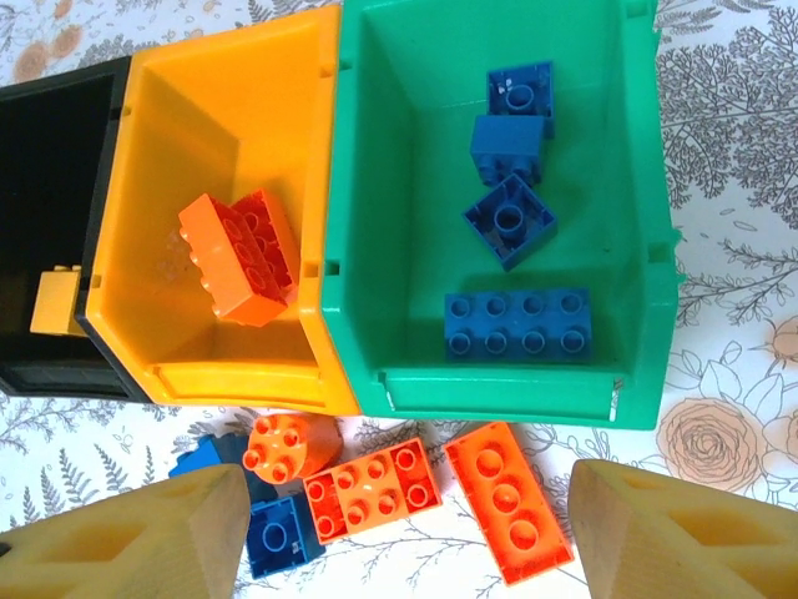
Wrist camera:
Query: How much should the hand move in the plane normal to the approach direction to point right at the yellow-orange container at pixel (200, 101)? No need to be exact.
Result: 4 inches to the left; 2 inches up
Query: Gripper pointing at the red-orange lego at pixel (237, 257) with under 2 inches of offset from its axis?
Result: No
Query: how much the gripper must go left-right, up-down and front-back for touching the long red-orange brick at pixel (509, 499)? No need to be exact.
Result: 2 inches to the right; 4 inches down; 3 inches forward
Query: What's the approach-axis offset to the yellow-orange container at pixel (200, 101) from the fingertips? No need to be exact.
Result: 9 inches
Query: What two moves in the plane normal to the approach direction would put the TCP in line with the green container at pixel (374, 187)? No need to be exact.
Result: 0 inches to the left; 1 inch up
